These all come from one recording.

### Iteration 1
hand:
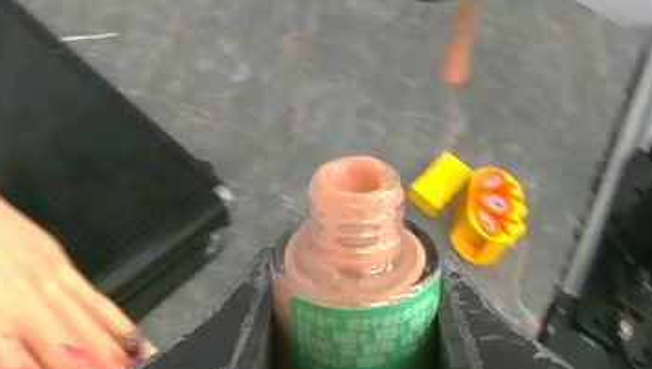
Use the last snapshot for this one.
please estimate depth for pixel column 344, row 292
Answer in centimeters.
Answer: 10.2 centimetres.

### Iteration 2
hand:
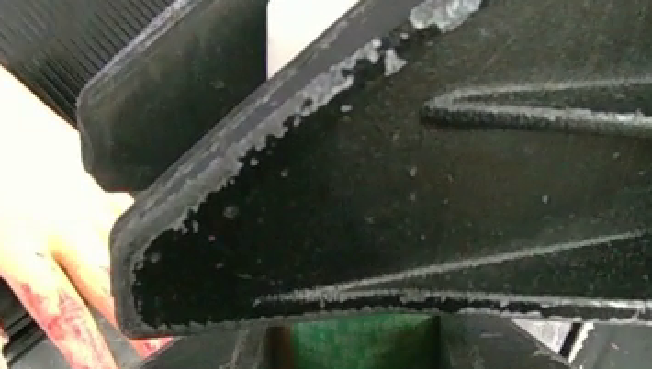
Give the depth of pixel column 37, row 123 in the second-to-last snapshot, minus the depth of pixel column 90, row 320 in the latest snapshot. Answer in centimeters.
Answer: 13.7 centimetres.
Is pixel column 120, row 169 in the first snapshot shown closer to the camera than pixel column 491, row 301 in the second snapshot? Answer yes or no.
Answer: No.
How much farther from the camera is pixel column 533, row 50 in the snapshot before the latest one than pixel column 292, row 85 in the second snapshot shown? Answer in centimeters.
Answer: 63.6 centimetres.
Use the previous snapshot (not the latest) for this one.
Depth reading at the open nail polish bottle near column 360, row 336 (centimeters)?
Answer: 10.3 centimetres.
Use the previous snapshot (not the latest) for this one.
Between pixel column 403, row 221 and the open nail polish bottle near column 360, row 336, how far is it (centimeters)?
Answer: 1.6 centimetres.
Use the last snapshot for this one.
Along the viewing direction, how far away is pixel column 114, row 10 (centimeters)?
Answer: 41.0 centimetres.
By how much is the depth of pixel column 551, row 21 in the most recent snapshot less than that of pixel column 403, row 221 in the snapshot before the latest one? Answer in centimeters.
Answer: 3.2 centimetres.
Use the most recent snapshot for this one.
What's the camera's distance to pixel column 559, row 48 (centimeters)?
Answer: 7.8 centimetres.
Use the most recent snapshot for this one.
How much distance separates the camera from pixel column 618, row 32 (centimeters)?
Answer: 7.9 centimetres.
